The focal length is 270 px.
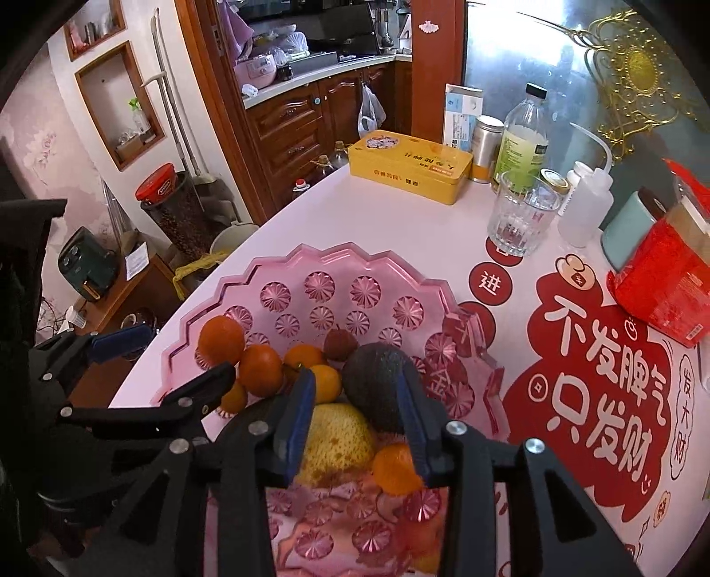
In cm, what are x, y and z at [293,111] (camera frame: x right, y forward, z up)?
(-29.3, 100.1, 90.5)

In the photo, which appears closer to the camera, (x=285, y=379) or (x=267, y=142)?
(x=285, y=379)

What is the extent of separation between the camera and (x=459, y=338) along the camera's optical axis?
19.7 centimetres

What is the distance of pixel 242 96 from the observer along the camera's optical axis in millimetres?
740

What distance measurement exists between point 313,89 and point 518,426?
1460 mm

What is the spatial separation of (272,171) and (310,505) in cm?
127.6

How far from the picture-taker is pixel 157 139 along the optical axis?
0.842 metres

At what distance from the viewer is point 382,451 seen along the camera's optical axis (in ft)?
0.531

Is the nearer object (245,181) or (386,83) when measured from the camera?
(245,181)

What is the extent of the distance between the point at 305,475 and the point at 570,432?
258mm

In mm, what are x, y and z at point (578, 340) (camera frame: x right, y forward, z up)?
(263, 240, -41)

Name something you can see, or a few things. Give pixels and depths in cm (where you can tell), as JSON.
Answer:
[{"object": "yellow citrus", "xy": [337, 440], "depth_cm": 15.8}, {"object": "small orange", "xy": [395, 468], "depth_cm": 15.0}, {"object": "red printed mat", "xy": [590, 355]}]

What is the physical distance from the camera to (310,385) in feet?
0.362

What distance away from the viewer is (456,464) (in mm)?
68

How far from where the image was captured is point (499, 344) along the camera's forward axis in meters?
0.250

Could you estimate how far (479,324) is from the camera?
0.614 feet

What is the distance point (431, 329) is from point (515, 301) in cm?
13.7
